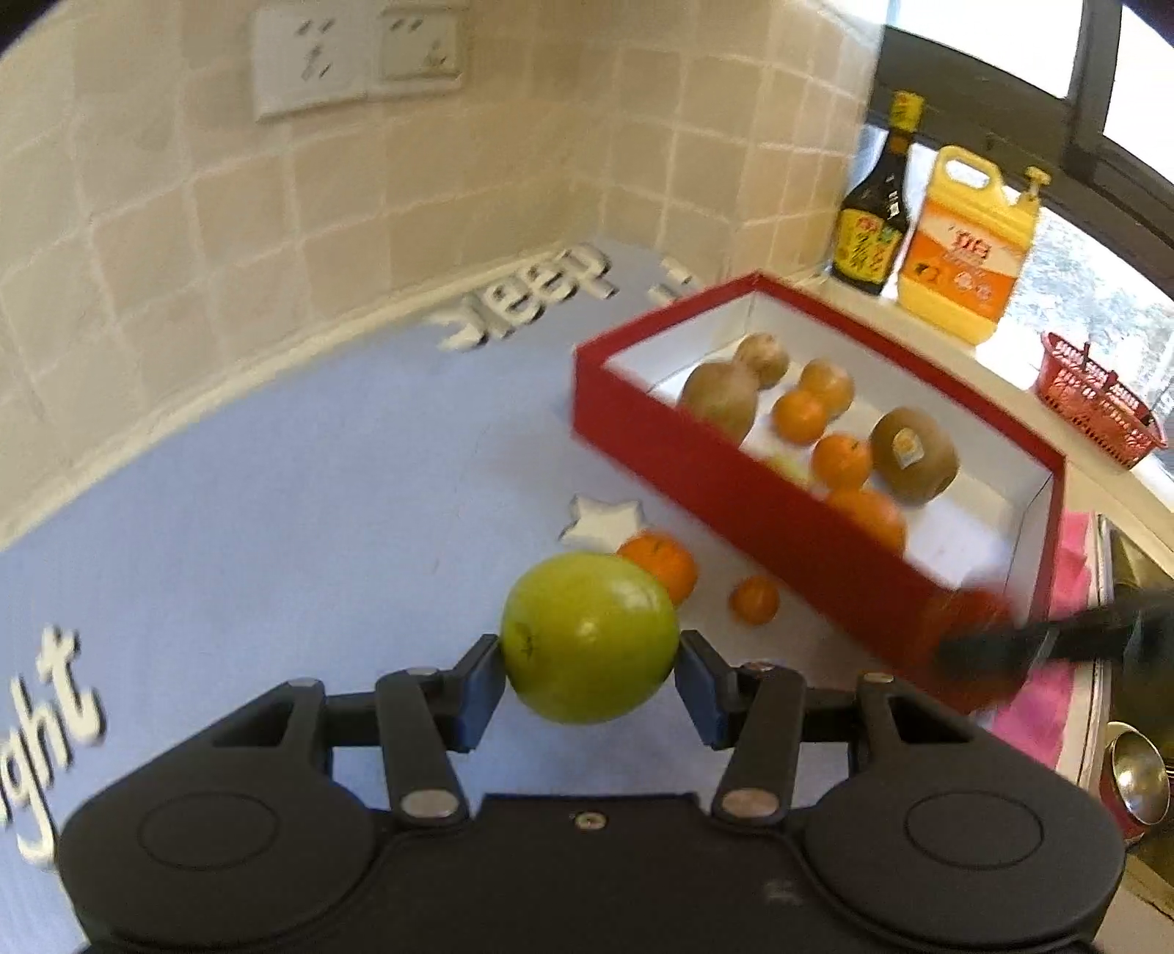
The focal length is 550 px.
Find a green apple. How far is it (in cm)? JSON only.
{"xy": [588, 624], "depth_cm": 12.9}
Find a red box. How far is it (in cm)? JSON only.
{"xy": [874, 594], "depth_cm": 24.5}
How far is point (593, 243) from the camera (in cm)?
48.4
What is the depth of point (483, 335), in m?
0.422
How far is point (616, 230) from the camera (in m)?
0.494
